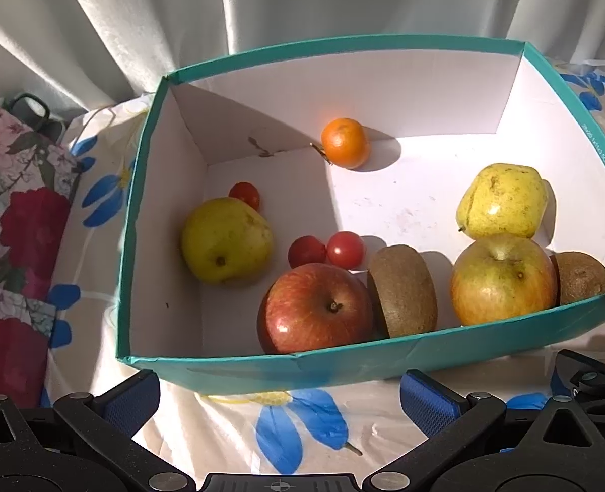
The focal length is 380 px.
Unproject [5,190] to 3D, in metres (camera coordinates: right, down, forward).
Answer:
(-0.267, -0.059, 0.263)

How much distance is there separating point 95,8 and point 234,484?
399mm

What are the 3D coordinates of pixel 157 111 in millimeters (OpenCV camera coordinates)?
(-95, -92, 230)

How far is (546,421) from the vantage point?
7.1cm

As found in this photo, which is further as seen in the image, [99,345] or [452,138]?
[452,138]

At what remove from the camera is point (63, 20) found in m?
0.298

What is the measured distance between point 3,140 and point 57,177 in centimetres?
7.3

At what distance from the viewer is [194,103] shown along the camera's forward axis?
10.56 inches

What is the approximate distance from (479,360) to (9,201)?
1.302 ft

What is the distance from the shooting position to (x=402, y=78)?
266 millimetres

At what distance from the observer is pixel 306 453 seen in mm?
212

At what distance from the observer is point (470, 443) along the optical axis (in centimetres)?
7.0

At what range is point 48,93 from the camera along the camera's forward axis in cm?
36.9

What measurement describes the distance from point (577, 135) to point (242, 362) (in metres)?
0.257

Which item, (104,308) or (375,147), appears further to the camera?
(375,147)

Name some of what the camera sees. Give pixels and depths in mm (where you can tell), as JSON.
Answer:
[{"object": "mandarin", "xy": [343, 142], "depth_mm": 284}, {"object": "teal box", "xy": [328, 367]}, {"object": "red apple", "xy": [317, 309], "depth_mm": 201}, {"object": "kiwi", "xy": [404, 288], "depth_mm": 219}]

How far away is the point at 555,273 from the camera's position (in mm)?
190

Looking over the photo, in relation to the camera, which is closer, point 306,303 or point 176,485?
point 176,485
